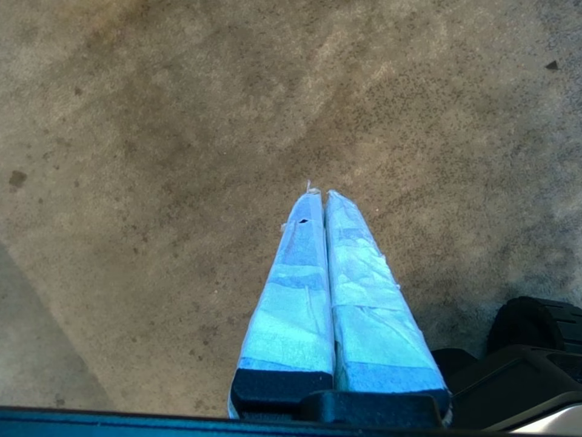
distant one of the point at x=196, y=396, the point at x=505, y=22 ... The point at x=196, y=396
depth at the point at x=40, y=221 ... 50.4 cm
3D dist the point at x=519, y=302 to the point at x=474, y=19 ... 34.6 cm
the point at x=474, y=19 observed depth ... 45.7 cm
depth of the point at x=544, y=145 ... 49.0 cm
range the point at x=196, y=396 to the point at x=377, y=25 ... 54.9 cm
Euclidean distance the point at x=505, y=22 to the point at x=40, y=221 ... 62.1 cm
the point at x=377, y=25 depth ... 45.7 cm
